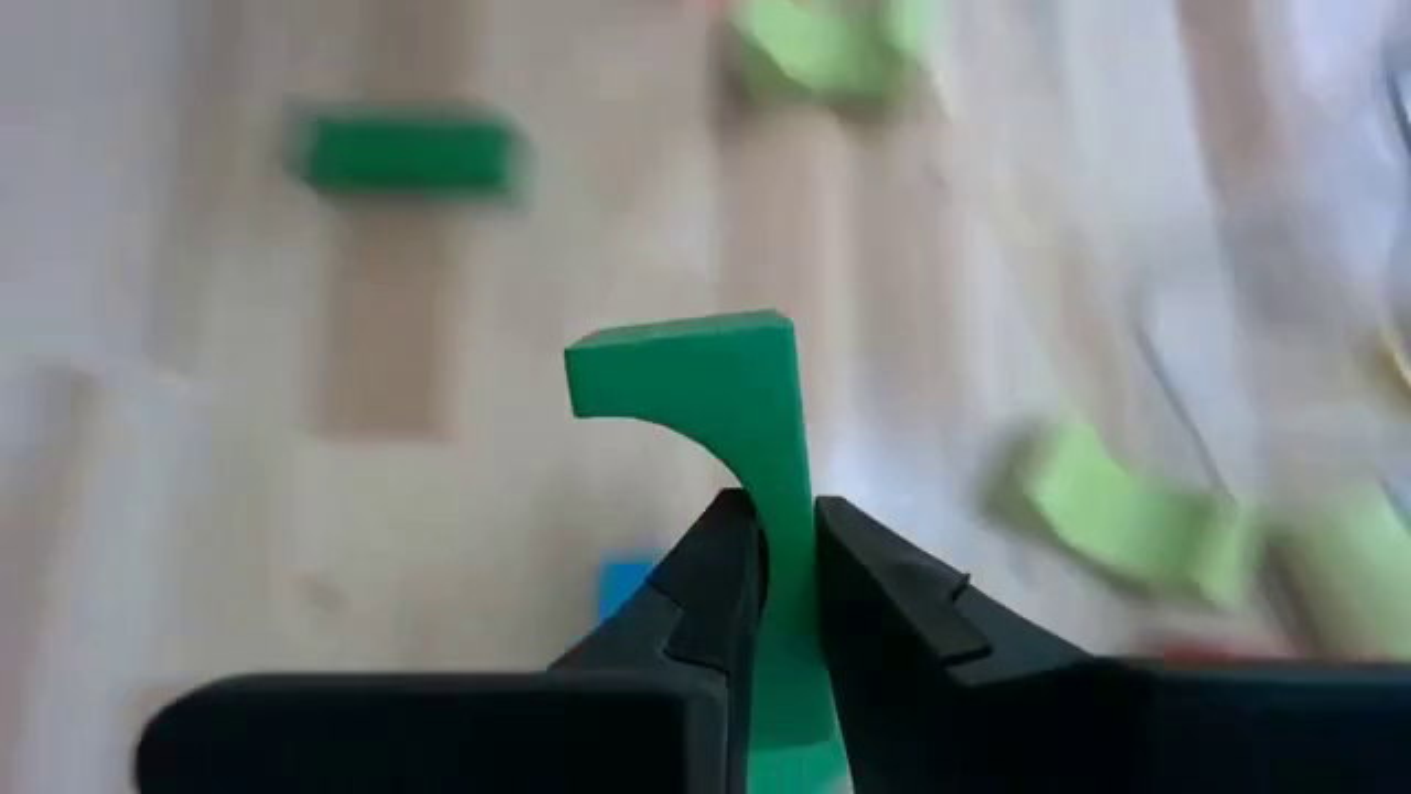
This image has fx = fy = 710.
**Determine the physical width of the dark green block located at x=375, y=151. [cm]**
Maybe 2.9 cm.

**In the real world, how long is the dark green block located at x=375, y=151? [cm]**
7.7 cm, roughly.

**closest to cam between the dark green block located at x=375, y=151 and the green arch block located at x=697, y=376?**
The closer one is the green arch block.

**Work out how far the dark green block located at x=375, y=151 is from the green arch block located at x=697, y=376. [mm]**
~202 mm

